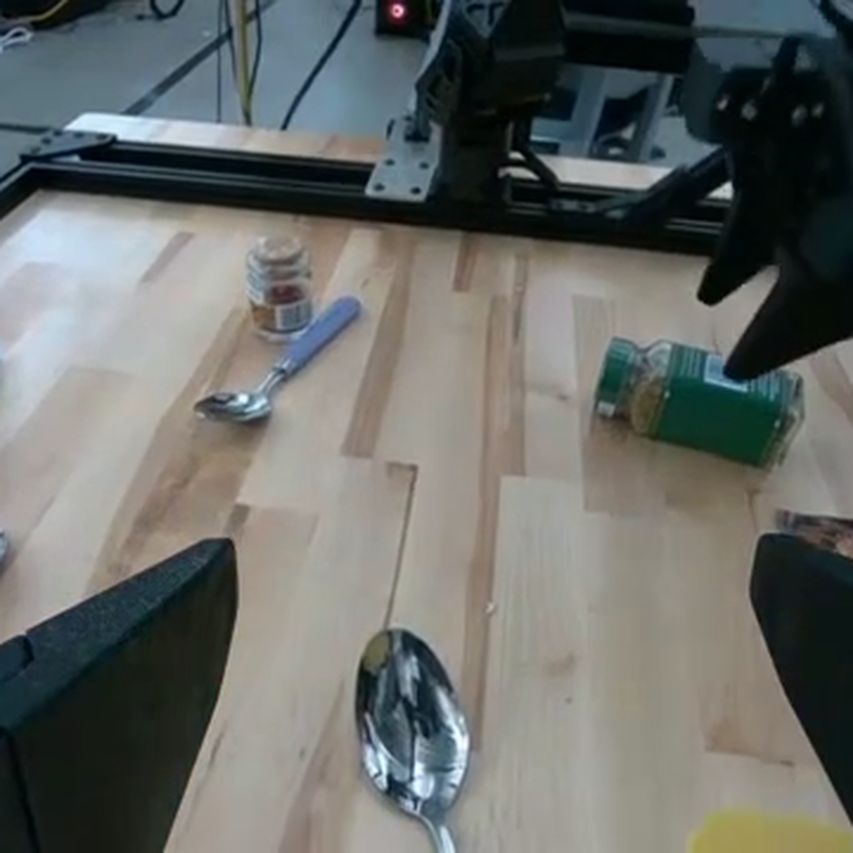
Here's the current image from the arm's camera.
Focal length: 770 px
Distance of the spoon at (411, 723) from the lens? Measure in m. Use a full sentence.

The spoon at (411, 723) appears at a camera distance of 0.278 metres.

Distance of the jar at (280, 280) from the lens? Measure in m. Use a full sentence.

The jar at (280, 280) appears at a camera distance of 0.472 metres.

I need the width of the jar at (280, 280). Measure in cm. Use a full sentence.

Edge to edge, the jar at (280, 280) spans 3.9 centimetres.

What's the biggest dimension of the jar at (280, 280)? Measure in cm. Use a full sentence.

The actual length of the jar at (280, 280) is close to 6.3 centimetres.

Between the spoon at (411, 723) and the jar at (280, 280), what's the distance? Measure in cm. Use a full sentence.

The real-world distance between the spoon at (411, 723) and the jar at (280, 280) is approximately 29.1 centimetres.

